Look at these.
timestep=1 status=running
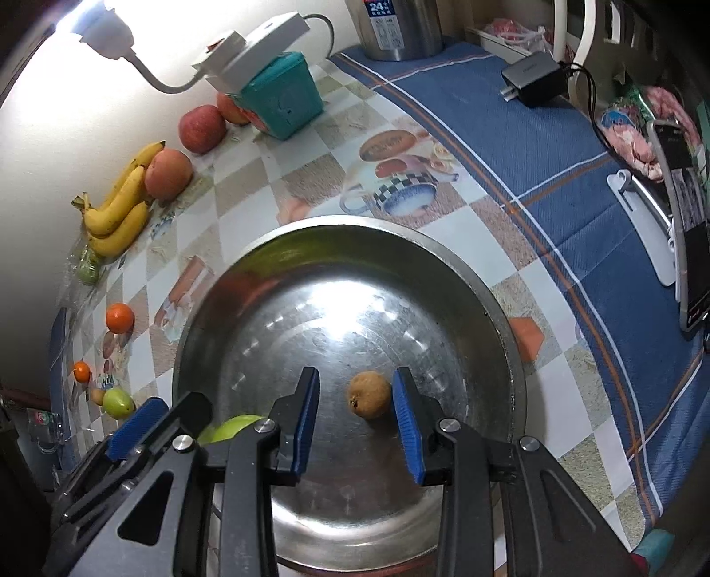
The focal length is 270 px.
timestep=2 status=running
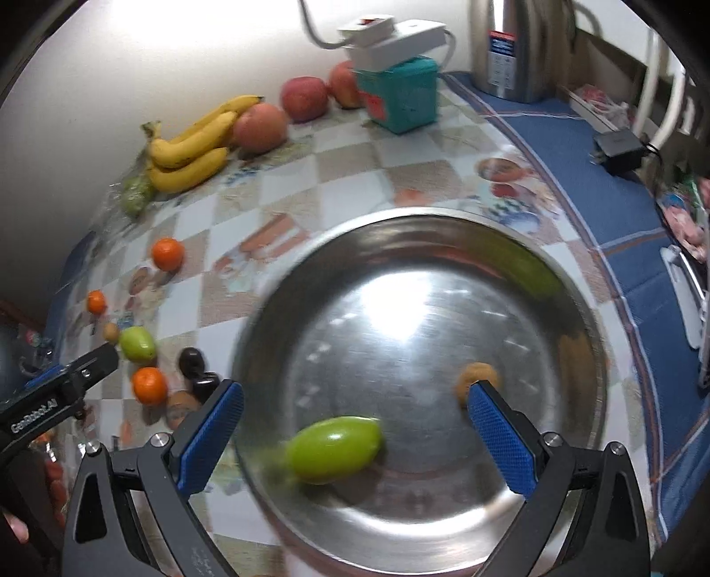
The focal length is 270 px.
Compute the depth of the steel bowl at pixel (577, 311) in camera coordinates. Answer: 125mm
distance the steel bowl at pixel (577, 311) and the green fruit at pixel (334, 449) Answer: 163mm
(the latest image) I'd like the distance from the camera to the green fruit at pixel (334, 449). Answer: 127mm
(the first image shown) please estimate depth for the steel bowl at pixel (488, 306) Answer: 126mm
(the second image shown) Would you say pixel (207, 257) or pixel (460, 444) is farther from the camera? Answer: pixel (207, 257)
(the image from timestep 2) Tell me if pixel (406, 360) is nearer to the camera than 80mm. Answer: no
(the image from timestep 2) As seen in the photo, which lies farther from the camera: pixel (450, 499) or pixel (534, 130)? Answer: pixel (534, 130)
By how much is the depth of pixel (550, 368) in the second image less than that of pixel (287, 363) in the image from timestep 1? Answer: 45mm
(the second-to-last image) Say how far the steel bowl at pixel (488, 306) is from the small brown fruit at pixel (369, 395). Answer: 78mm
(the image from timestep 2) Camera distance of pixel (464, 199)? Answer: 208mm
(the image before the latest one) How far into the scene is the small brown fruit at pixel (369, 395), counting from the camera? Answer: 140mm
